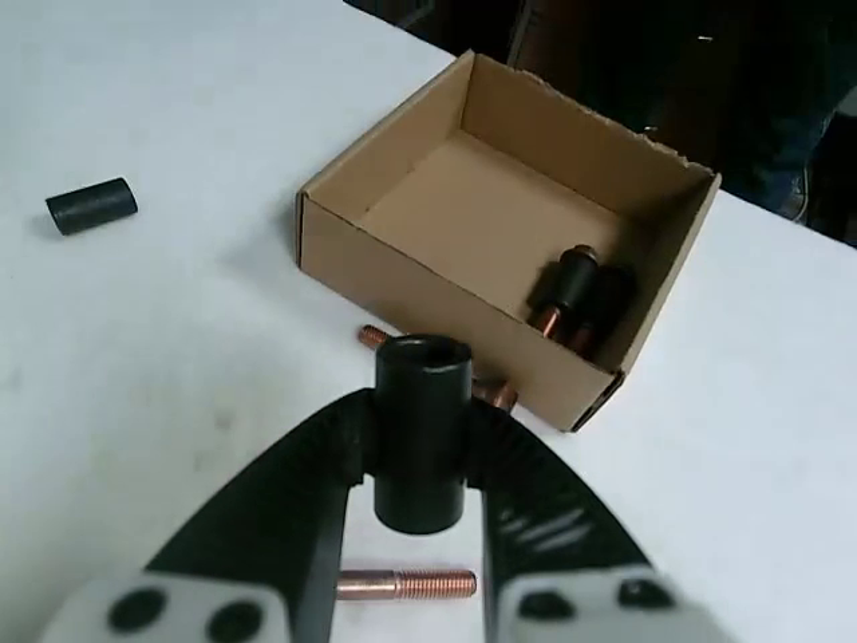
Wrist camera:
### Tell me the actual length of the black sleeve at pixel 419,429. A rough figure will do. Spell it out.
Four centimetres

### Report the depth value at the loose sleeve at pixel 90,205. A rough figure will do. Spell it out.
Twenty-seven centimetres

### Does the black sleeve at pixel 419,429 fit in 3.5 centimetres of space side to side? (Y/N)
Y

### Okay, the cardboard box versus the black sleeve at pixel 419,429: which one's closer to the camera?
The black sleeve

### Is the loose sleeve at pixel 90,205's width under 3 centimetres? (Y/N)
Y

